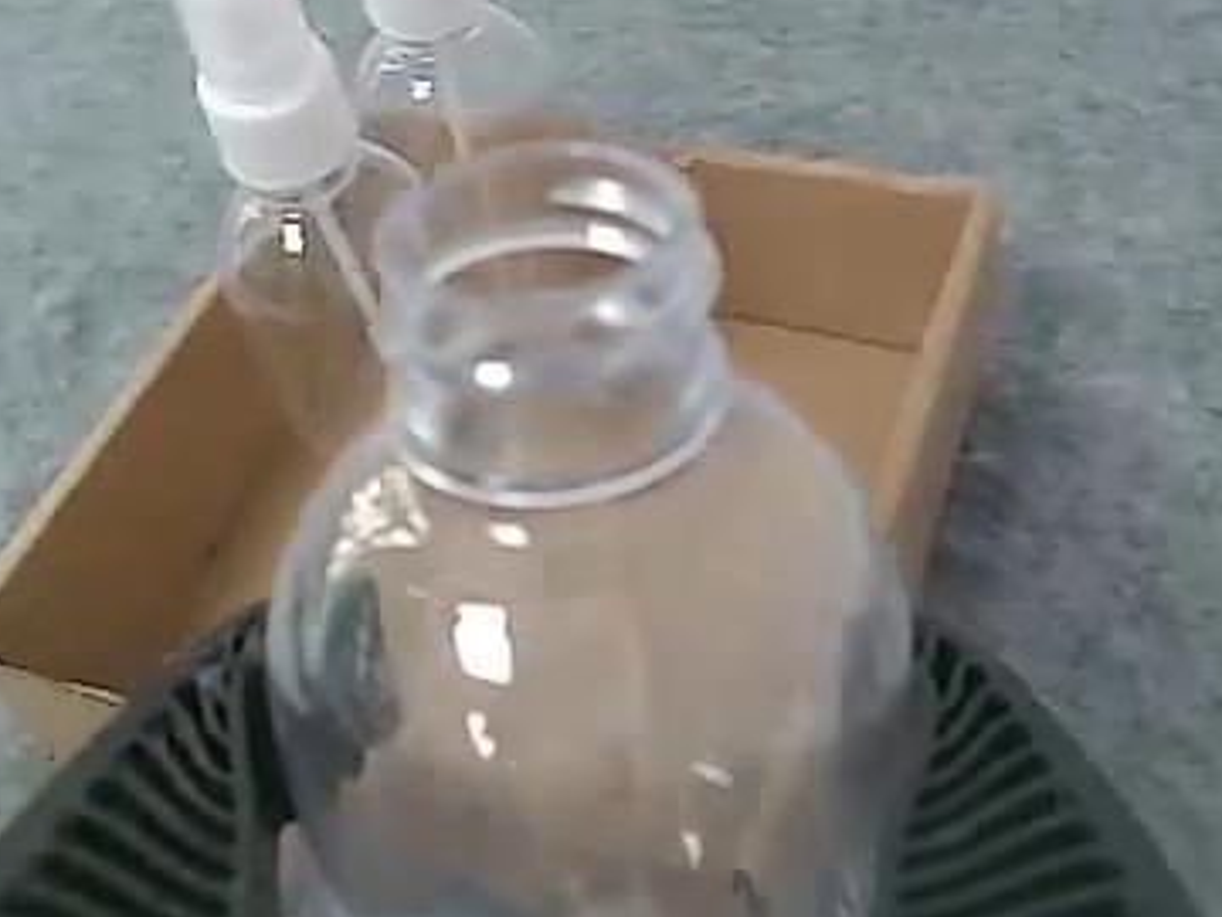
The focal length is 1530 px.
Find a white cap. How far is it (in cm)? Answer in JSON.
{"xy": [276, 106], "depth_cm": 24.2}
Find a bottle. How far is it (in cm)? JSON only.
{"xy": [585, 630], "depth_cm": 10.5}
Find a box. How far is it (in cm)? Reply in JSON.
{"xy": [857, 293], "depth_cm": 34.1}
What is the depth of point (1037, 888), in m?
0.093
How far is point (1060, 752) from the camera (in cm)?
10.3
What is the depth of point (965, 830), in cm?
9.9
